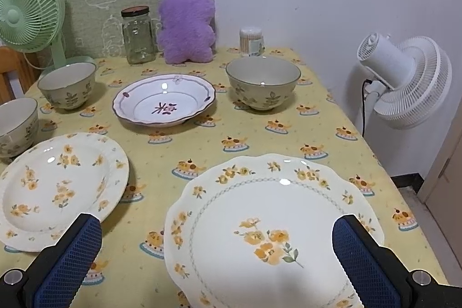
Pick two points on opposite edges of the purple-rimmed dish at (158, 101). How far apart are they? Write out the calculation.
Real size ≈ 17.5 cm
Edge pixels: (112, 104), (214, 97)
Size in the image = √((214 - 112)² + (104 - 97)²) = 102 px
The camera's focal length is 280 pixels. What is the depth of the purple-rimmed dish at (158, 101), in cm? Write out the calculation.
Distance = focal length × real size / size in the image = 280 × 17.5 / 102 = 48.0 cm
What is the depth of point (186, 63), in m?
0.666
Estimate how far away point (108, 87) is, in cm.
57.9
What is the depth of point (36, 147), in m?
0.362
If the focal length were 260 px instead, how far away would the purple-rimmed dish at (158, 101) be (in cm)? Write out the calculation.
Distance = focal length × real size / size in the image = 260 × 17.5 / 102 = 44.6 cm
